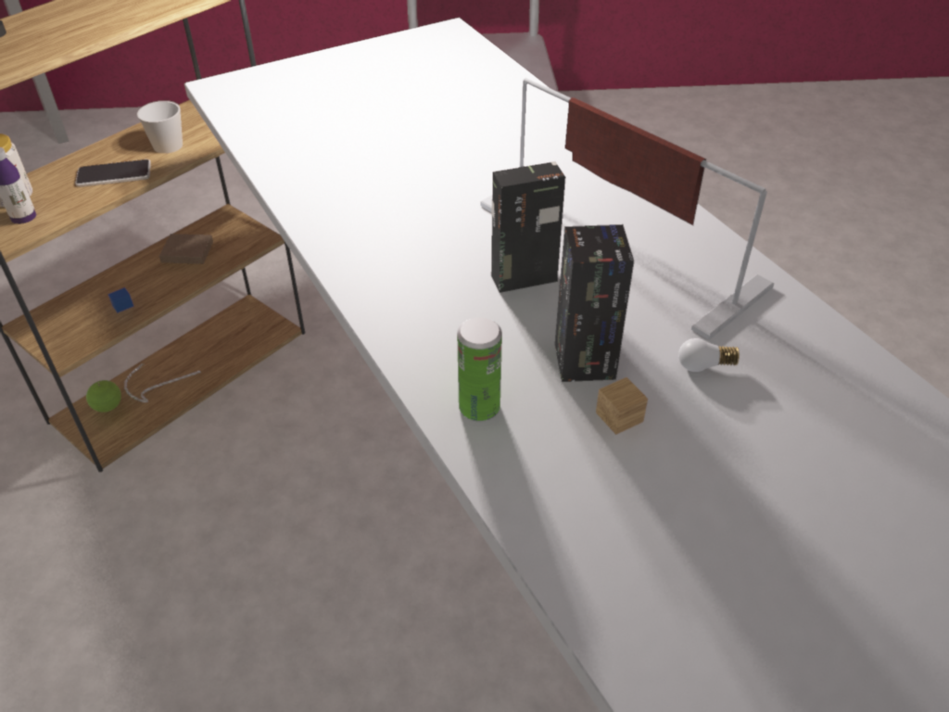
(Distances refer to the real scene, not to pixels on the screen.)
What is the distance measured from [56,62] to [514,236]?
3.187ft

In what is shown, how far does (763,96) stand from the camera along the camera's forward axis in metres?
3.476

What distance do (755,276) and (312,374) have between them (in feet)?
4.560

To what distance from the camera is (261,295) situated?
262.6 cm

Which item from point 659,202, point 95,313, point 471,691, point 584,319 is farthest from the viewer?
point 95,313

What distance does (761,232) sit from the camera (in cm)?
284.2

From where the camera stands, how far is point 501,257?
124.9 cm

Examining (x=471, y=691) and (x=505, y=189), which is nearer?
(x=505, y=189)

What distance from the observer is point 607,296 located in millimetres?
1064

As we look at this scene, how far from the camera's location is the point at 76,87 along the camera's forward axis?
3.358 meters

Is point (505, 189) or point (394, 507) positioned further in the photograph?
point (394, 507)

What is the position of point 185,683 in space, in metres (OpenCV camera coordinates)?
(-0.575, 0.652, 1.771)

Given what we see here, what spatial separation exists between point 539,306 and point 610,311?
204mm

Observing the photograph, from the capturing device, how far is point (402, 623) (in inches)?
73.37

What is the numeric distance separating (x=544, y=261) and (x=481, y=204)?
22.0 centimetres

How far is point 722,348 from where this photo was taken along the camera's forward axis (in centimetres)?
116.7

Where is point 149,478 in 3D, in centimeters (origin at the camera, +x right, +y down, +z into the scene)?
(-78.1, 29.5, 213.9)
